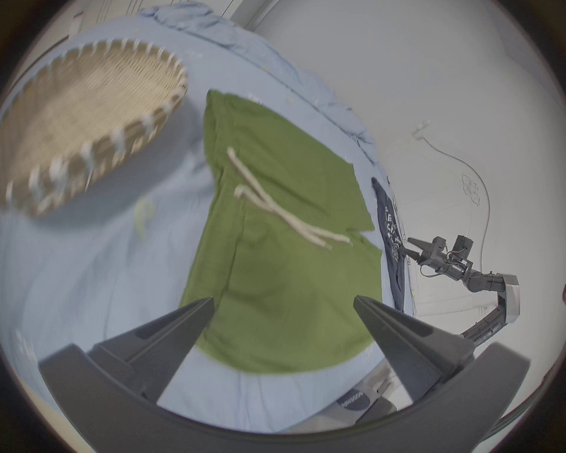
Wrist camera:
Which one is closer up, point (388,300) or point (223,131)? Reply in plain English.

Comparing point (388,300) with point (223,131), the nearer to the camera is point (223,131).

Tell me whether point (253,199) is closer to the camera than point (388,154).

Yes.

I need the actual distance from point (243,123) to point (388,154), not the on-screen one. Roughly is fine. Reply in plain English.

The estimated distance from point (388,154) to point (243,123) is 1394 millimeters.

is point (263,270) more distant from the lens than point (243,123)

No.

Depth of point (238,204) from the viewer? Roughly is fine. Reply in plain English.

Point (238,204) is at a depth of 149 millimeters.

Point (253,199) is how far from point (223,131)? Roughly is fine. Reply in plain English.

A straight line from point (223,131) to point (253,199) would be 101 millimeters long.

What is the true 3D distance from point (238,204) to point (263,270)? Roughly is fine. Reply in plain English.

Measured point to point, point (238,204) and point (263,270) are 71 millimeters apart.

